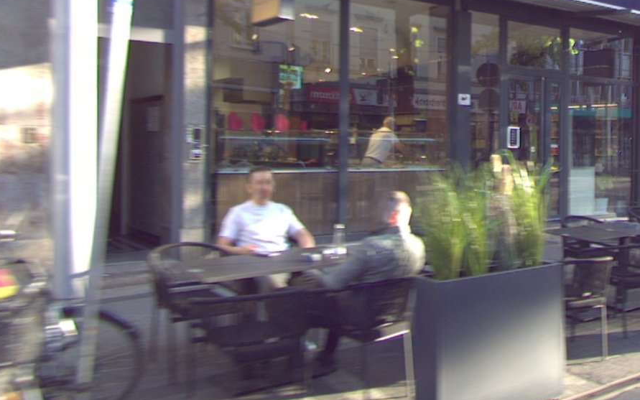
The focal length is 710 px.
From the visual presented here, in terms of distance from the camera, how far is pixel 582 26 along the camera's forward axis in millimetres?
12214

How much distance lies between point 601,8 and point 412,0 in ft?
9.95

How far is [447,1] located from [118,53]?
4719 millimetres

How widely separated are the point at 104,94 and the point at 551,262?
7.36 meters

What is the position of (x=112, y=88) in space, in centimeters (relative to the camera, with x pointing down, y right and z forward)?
(-163, -303, 1142)

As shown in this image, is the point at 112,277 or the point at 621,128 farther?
the point at 621,128

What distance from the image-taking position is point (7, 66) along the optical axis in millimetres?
16189

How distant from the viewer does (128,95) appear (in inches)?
421

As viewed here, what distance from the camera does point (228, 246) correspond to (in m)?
5.41

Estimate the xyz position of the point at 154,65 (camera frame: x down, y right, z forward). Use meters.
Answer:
(-1.67, -2.06, 9.60)

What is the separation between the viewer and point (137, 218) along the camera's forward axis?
404 inches

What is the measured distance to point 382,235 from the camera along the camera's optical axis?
423 cm

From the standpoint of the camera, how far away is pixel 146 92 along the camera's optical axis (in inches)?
390

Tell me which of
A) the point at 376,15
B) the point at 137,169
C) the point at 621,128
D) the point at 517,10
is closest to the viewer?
the point at 137,169

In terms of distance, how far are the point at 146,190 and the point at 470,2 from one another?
207 inches

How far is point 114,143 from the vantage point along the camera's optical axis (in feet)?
36.6

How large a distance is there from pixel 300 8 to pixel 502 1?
10.5 feet

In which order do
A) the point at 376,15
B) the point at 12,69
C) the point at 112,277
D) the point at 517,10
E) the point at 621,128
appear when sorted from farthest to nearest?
the point at 12,69 > the point at 621,128 > the point at 376,15 > the point at 517,10 > the point at 112,277

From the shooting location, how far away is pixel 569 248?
22.8 feet

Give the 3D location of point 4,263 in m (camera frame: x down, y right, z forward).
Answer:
(0.29, -1.50, 3.89)

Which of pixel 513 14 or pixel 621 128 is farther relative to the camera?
pixel 621 128

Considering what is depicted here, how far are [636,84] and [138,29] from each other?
9.06m

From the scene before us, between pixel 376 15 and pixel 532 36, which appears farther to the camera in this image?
pixel 532 36
